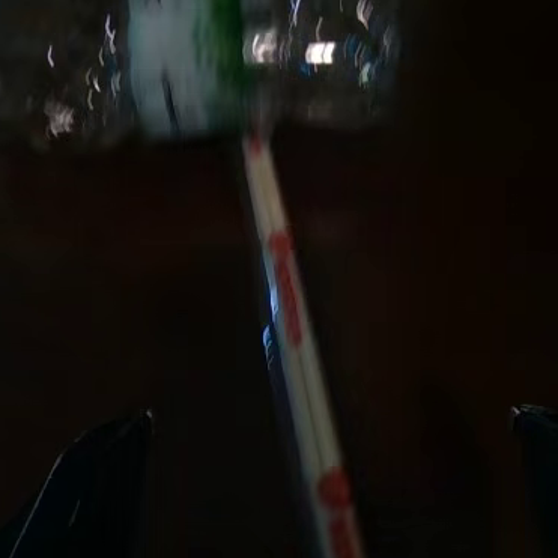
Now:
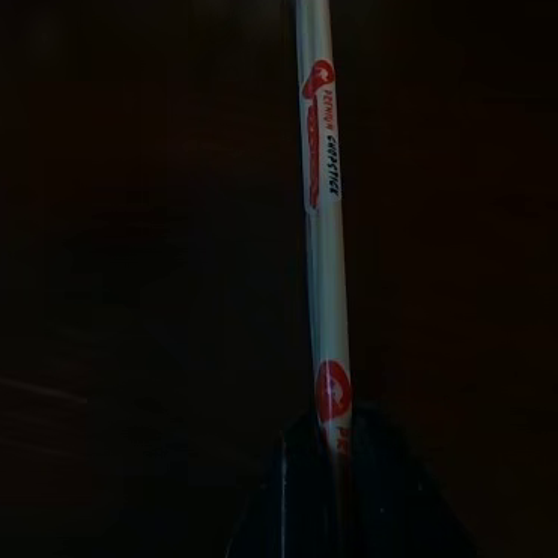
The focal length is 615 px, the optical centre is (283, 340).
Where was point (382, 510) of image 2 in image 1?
on the gripper
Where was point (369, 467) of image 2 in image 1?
on the gripper
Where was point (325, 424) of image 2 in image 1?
on the gripper
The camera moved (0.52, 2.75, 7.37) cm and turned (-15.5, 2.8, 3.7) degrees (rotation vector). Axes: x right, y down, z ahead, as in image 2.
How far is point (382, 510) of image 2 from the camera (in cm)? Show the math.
In image 1: it moves with the camera, so can't triangulate
Estimated depth: about 8.0 cm
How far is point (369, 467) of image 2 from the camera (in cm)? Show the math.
In image 1: it moves with the camera, so can't triangulate
Estimated depth: about 8.8 cm
